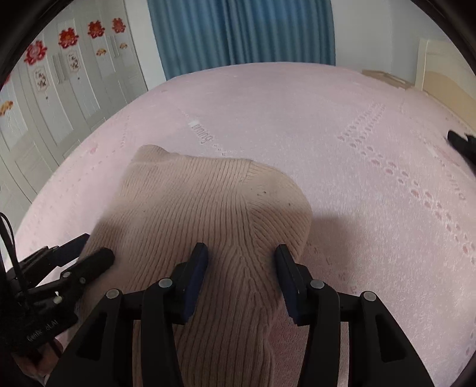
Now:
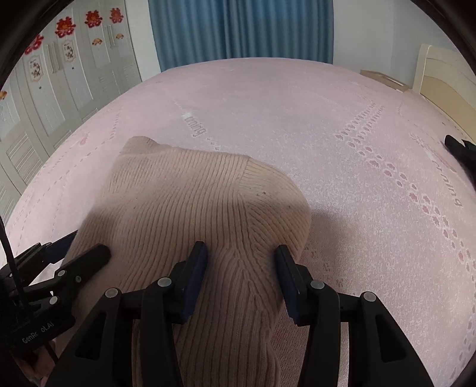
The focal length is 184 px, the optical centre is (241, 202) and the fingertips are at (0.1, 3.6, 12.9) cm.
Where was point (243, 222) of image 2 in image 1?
[244, 221]
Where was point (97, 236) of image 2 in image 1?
[106, 240]
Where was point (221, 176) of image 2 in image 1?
[225, 179]
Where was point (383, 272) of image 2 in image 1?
[385, 266]
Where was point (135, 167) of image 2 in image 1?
[145, 174]
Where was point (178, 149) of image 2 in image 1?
[186, 157]
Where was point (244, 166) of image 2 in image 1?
[246, 169]
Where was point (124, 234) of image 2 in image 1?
[132, 236]
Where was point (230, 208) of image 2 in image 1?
[233, 208]
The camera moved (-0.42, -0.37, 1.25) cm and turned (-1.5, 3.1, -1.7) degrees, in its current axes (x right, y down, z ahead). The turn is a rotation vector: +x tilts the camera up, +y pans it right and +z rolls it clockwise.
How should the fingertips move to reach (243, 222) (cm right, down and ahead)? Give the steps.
In image 1: (244, 221)
Lens distortion: small
Without the rotation = (244, 221) rotated by (1.5, -3.1, 1.7) degrees = (234, 216)
Disparity in x = 234 - 243 = -9 px, too small to triangulate
Depth ~ 12.6 cm
Right of the camera = (x - centre x) * depth / focal length = (243 - 241) * 12.6 / 184 = 0.1 cm
Down from the camera = (y - centre y) * depth / focal length = (222 - 202) * 12.6 / 184 = 1.4 cm
From the fingertips = (right, down, depth) - fingertips = (0.1, 1.4, 12.6) - (0.1, 3.6, 12.9) = (0.0, -2.2, -0.3) cm
Is that point where the fingertips would close? no
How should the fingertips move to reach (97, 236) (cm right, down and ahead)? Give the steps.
In image 1: (106, 240)
Lens distortion: too large to triangulate
Depth ~ 12.6 cm
Right of the camera ~ -12.9 cm
Down from the camera ~ 3.1 cm
From the fingertips = (right, down, depth) - fingertips = (-12.9, 3.1, 12.6) - (0.1, 3.6, 12.9) = (-13.0, -0.5, -0.3) cm
Is that point where the fingertips would close? no
